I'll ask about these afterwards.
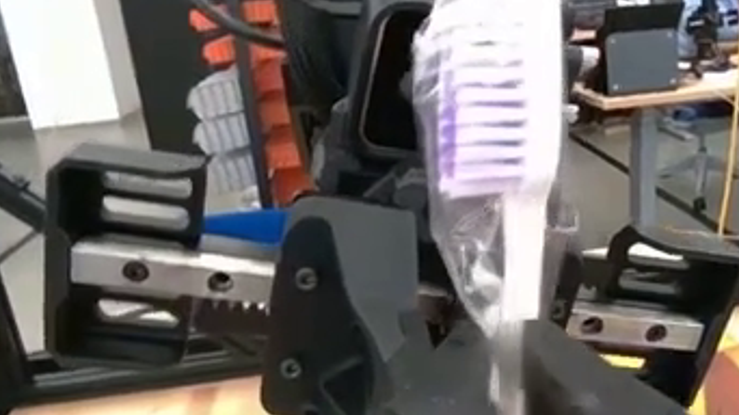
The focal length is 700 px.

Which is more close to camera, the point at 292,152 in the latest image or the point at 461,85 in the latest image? the point at 461,85 in the latest image
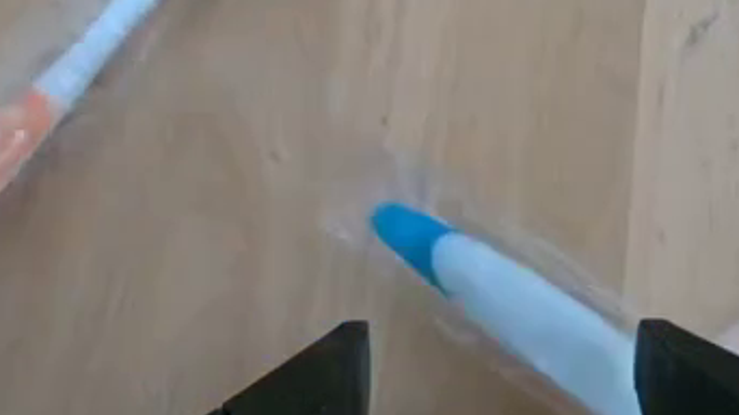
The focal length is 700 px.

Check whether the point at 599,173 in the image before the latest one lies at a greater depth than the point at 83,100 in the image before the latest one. no
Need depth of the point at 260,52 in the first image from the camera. roughly 2.57 m
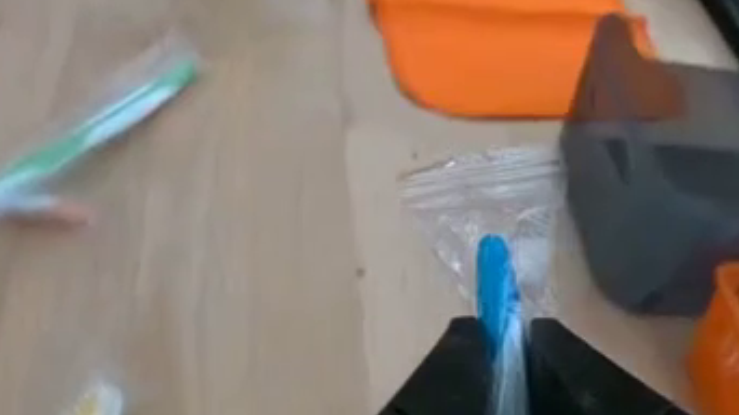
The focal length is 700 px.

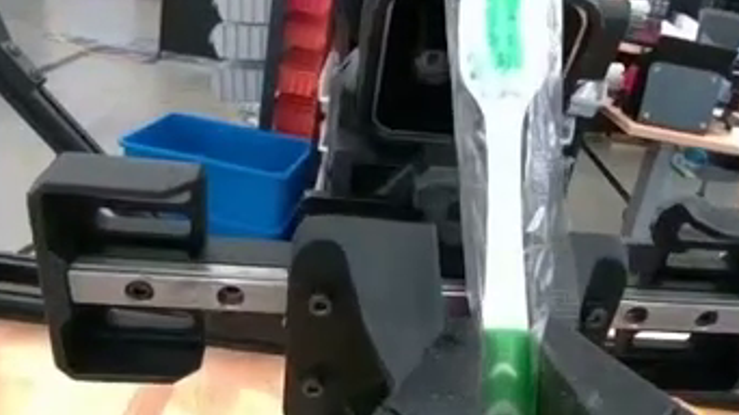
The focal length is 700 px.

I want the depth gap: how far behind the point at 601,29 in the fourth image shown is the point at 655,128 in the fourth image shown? roughly 1.88 m
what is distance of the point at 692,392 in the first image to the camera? roughly 0.20 m
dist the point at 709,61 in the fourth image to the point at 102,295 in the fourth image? roughly 2.17 m
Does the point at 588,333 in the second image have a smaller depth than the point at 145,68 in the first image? yes
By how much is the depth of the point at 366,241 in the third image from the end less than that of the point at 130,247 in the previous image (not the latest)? 0.17 m
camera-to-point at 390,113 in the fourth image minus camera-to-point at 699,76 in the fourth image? roughly -1.83 m
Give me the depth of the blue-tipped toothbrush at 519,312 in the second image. roughly 0.12 m
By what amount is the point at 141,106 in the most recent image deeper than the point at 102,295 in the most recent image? roughly 3.41 m
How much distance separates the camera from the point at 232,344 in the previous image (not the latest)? roughly 0.28 m
